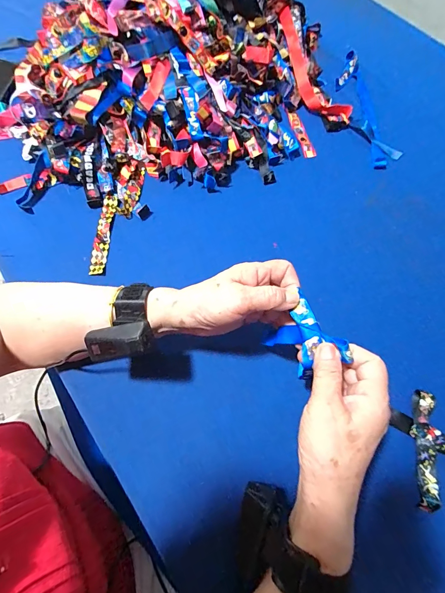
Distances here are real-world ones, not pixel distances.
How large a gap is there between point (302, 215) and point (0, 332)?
1.423ft

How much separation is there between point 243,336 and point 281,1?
0.673 meters

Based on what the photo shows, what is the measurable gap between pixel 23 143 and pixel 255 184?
1.249ft

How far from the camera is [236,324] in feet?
1.164

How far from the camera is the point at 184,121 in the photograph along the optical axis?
1.548 ft

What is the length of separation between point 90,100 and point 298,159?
34.1 centimetres

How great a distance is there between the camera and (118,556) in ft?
1.191

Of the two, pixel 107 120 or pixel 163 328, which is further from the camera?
pixel 107 120

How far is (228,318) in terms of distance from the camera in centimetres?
30.1

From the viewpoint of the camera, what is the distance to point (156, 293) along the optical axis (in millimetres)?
327

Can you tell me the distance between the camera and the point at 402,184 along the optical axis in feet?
1.701

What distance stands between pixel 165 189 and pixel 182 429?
35.5cm

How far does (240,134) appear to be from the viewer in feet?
1.665

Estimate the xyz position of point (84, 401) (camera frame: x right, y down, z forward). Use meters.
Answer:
(-0.163, 0.124, 0.364)

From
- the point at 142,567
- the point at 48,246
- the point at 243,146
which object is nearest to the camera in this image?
the point at 142,567

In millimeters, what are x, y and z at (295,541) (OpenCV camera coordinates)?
(59, 197, 250)

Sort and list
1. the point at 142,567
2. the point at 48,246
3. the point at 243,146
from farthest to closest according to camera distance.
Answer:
the point at 243,146
the point at 48,246
the point at 142,567

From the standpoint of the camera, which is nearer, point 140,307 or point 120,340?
point 120,340

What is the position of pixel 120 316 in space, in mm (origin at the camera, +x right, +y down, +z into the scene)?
(-107, 21, 325)

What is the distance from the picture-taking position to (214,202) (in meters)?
0.499

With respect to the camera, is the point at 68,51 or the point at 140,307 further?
the point at 68,51

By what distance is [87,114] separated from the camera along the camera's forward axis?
45.7cm

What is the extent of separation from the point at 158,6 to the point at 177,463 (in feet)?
2.088
